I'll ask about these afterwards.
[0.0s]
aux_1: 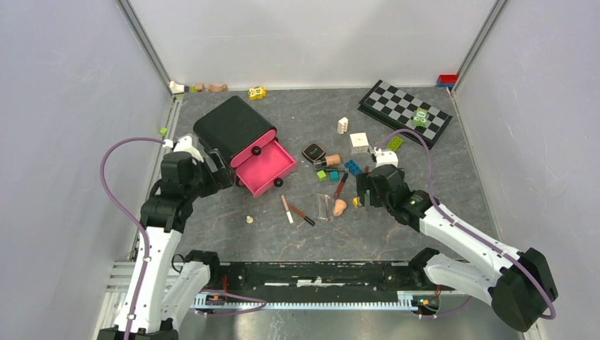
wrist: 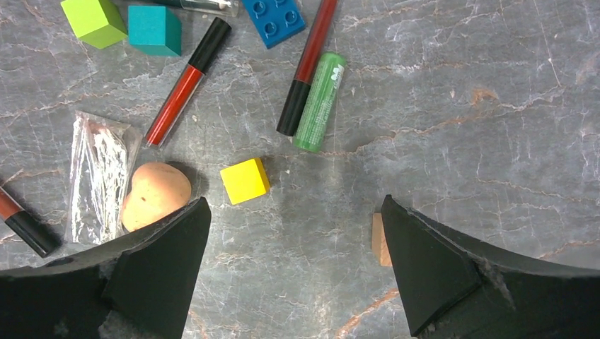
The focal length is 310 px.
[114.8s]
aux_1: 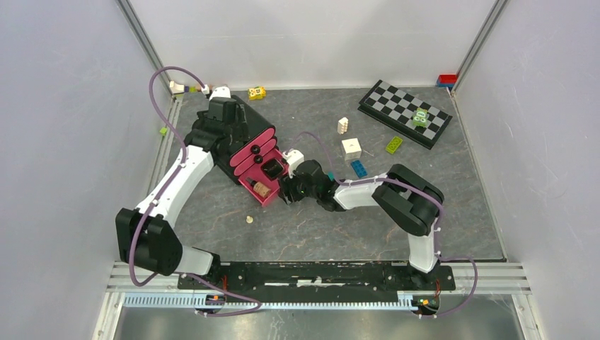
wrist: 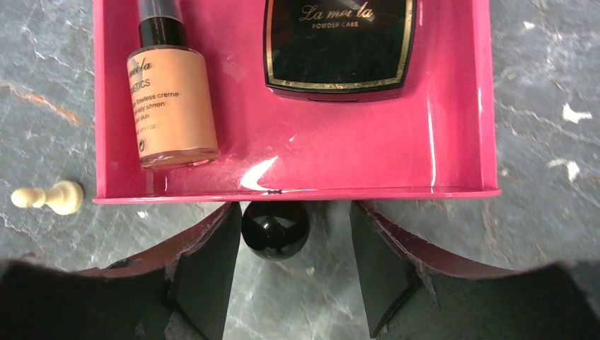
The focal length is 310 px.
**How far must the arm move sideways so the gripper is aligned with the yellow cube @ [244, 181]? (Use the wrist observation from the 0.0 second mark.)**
left by 0.035 metres

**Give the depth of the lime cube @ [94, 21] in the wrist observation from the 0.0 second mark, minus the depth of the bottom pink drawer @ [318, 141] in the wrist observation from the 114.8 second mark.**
0.043 metres

